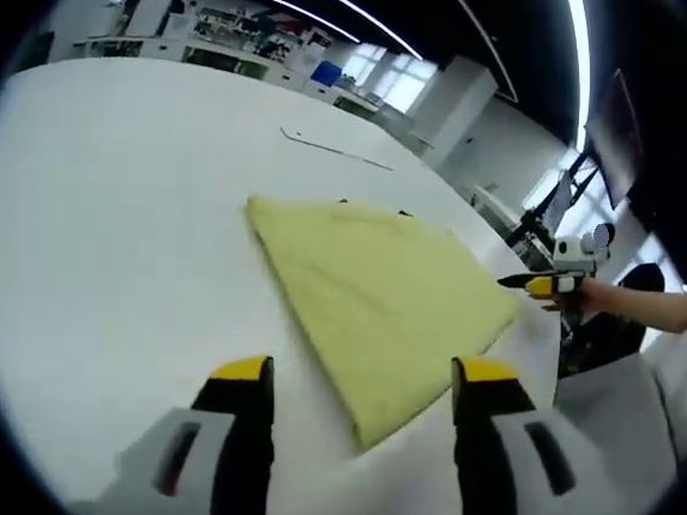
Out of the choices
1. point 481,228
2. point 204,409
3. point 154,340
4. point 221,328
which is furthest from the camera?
point 481,228

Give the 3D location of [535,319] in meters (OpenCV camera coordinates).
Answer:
(0.398, 0.132, 0.404)

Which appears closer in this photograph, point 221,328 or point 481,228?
point 221,328

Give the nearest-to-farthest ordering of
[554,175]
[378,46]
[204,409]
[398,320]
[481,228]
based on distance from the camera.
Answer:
[204,409], [398,320], [481,228], [554,175], [378,46]

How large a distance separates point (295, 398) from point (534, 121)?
5656 millimetres

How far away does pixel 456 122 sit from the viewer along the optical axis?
3739mm

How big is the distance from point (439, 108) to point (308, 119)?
170.24 inches

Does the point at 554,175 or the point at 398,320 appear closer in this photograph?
the point at 398,320

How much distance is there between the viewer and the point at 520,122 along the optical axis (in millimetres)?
3556

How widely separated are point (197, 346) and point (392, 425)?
0.12 metres

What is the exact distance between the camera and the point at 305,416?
11.4 centimetres

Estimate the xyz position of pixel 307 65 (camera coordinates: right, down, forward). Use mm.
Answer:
(-392, -1892, 1945)

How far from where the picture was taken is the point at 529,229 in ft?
2.70

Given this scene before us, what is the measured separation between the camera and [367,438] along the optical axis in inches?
4.58

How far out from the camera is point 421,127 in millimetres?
4064

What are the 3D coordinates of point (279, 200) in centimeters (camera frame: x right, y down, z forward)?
(-6.5, -5.7, 24.6)

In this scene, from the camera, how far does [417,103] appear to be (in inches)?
162.88

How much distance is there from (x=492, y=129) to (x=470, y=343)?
17.819 ft

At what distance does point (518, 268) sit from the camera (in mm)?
613

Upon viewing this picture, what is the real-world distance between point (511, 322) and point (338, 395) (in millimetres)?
327

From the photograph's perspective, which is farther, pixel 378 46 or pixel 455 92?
pixel 378 46

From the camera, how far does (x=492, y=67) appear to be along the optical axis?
9.527ft

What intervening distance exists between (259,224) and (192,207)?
0.198 feet
